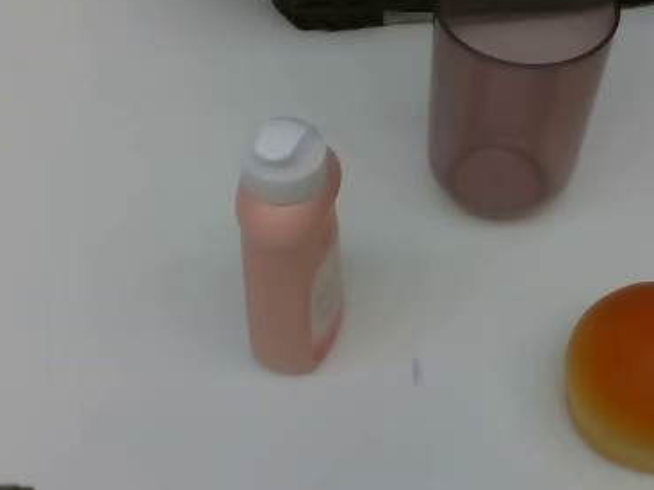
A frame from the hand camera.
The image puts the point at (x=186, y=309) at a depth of 44 centimeters.
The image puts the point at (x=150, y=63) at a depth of 52 centimeters.
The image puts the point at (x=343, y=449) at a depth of 40 centimeters.
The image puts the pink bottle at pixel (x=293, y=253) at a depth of 35 centimeters.
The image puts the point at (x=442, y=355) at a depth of 42 centimeters.
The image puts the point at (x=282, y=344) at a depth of 40 centimeters.
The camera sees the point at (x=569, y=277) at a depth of 45 centimeters.
